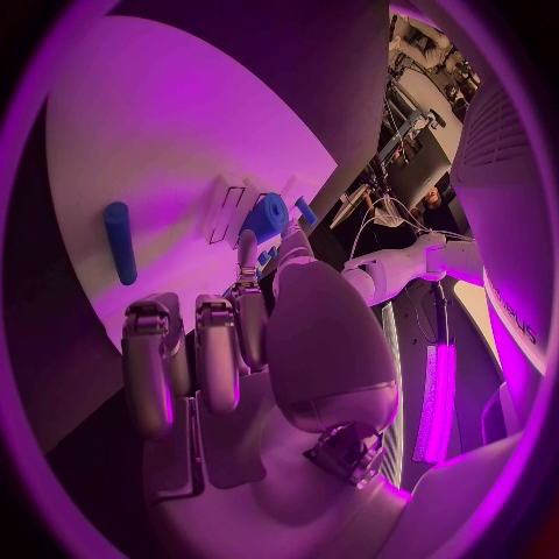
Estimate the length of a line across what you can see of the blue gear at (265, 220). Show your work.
Physical size ≈ 3.4 cm
Opposite edges: (250, 210), (281, 231)
Size in pixels = sqrt((281 - 250)^2 + (231 - 210)^2) = 37 px
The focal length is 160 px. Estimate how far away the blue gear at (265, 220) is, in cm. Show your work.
Distance from the camera = focal length * physical size / size in pixels = 160 * 3.4 / 37 = 14.7 cm
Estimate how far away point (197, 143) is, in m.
0.074
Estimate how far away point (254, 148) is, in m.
0.111
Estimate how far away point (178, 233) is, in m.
0.114
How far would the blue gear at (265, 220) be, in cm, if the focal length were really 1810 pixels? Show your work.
Distance from the camera = focal length * physical size / size in pixels = 1810 * 3.4 / 37 = 166.3 cm
